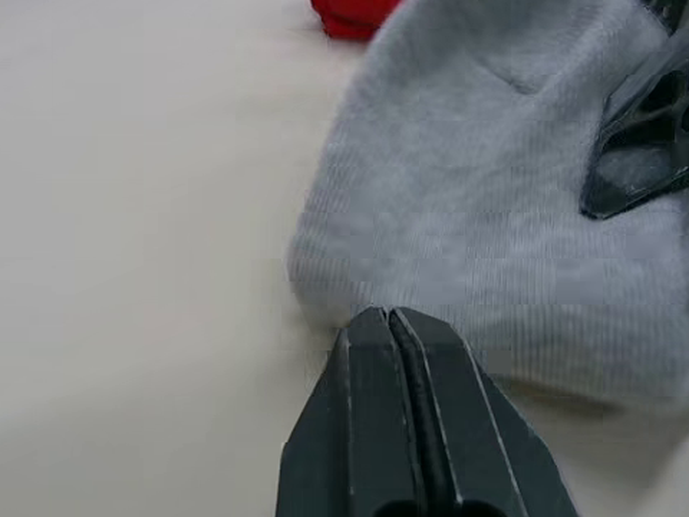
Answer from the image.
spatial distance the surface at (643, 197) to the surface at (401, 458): 9.2 cm
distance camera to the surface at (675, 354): 9.8 cm
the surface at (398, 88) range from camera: 13.9 cm
